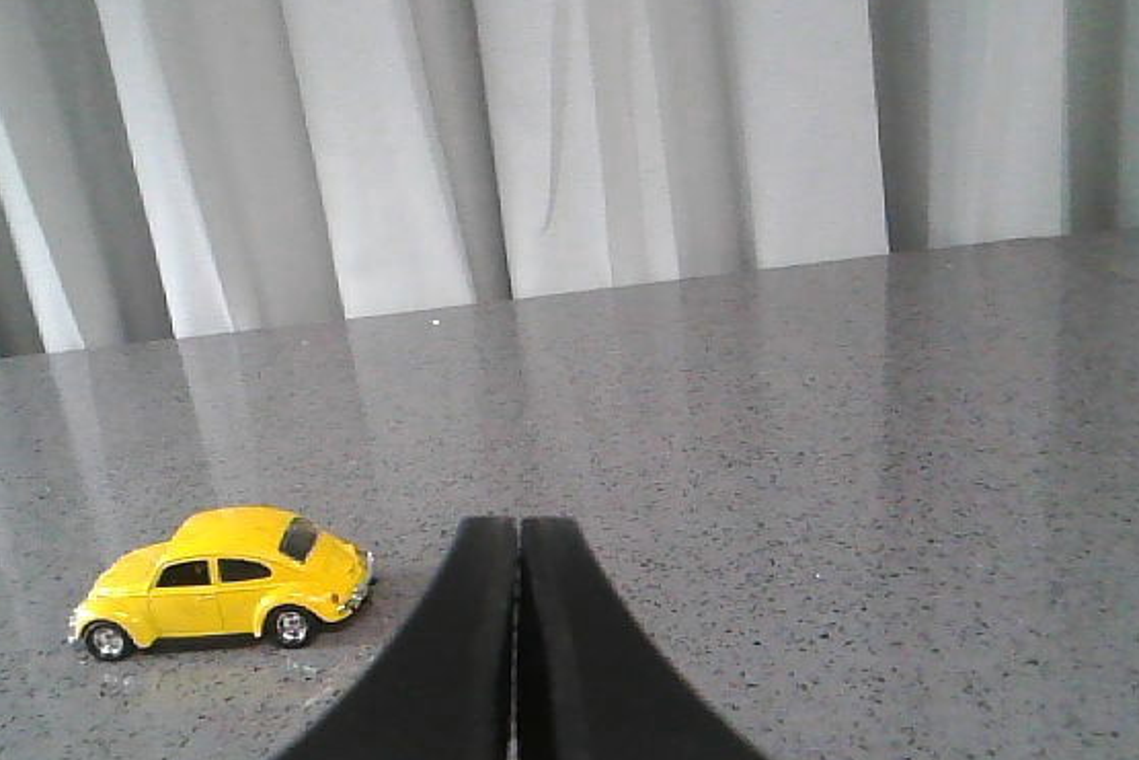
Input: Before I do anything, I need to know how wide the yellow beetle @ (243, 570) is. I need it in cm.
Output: Around 4.6 cm, I'd say.
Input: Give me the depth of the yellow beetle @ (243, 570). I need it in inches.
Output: The camera is 14.4 in from the yellow beetle @ (243, 570).
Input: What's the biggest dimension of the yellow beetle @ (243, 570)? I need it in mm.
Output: Estimated 102 mm.
